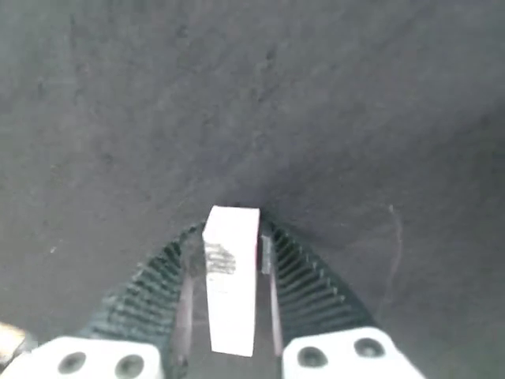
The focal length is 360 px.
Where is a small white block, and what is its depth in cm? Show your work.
Position in the image: (231, 275)
Opposite edges: (206, 280), (256, 282)
Span in pixels = √((256 - 206)² + (282 - 280)²) = 50 px
True span ≈ 1.8 cm
Depth = focal length × true span / span in pixels = 360 × 1.8 / 50 = 13.0 cm
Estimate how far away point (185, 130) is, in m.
0.11
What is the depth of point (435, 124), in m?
0.09
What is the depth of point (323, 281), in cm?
9.7
